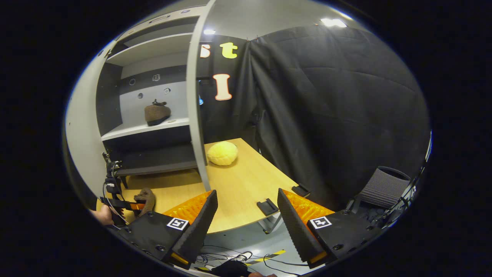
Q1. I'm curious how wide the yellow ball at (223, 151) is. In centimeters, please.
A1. 16.9 cm

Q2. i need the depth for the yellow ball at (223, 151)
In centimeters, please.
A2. 68.7 cm

